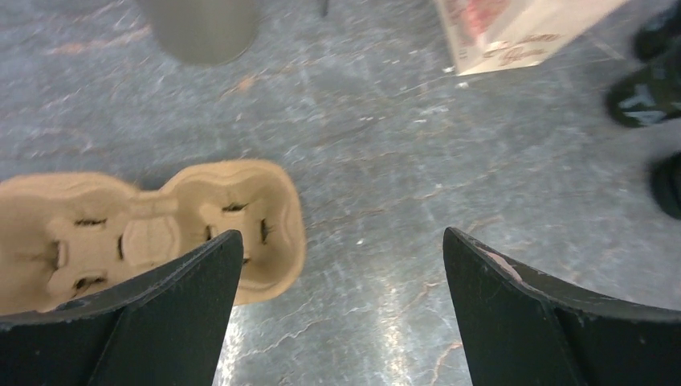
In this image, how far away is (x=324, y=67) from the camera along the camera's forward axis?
1.236ft

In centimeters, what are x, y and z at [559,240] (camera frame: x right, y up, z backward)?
(24.2, -5.2, -39.1)

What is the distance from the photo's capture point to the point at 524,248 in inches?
15.01

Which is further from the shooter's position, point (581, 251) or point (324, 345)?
point (581, 251)

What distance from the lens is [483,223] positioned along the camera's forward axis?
1.240ft

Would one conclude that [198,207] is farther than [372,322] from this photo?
No

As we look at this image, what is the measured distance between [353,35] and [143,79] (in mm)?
224

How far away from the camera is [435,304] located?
0.352 m

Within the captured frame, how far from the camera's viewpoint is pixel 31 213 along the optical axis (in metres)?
0.246

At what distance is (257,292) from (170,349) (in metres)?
0.166

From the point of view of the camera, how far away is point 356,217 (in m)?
0.353

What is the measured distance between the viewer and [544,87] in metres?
0.426

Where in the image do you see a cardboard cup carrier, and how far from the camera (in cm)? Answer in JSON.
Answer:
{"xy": [136, 226], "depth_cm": 23.9}

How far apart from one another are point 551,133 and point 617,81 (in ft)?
0.444

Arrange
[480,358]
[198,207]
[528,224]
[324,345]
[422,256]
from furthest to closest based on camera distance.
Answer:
[528,224] → [422,256] → [324,345] → [198,207] → [480,358]

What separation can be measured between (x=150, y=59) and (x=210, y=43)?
7.4 centimetres

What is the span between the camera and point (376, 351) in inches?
13.12

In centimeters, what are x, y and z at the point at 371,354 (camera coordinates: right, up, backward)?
(2.4, -15.3, -33.2)
